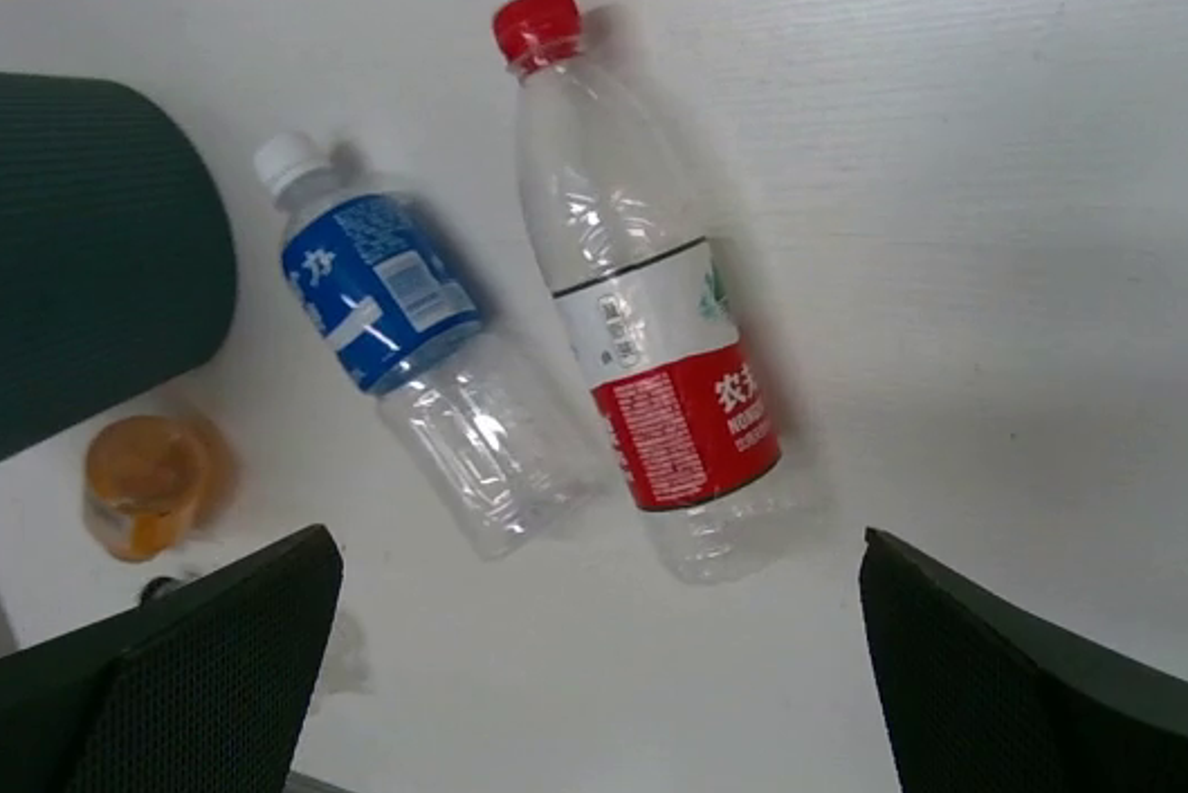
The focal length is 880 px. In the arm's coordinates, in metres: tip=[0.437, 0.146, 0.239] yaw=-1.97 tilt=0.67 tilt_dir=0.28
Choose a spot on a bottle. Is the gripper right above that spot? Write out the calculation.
Bottle: pixel (620, 243)
Spot straight below the gripper: (882, 296)
Offset right in the picture ≈ -0.087 m
Offset up in the picture ≈ 0.020 m
Picture right, in the arm's axes = (cos(yaw), sin(yaw)) = (cos(-1.97), sin(-1.97)) = (-0.389, -0.921)
Picture up, in the arm's axes = (-sin(yaw), cos(yaw)) = (0.921, -0.389)
Move = offset right · picture right + offset up · picture up = -0.087 · (-0.389, -0.921) + 0.020 · (0.921, -0.389) = (0.052, 0.072) m
Target = tip + move = (0.437, 0.146) + (0.052, 0.072) = (0.489, 0.218) m
Length of the move = √(0.052² + 0.072²) = 0.089 m
Lined up (within 0.02 m)? 0.089 ≥ 0.02, so no
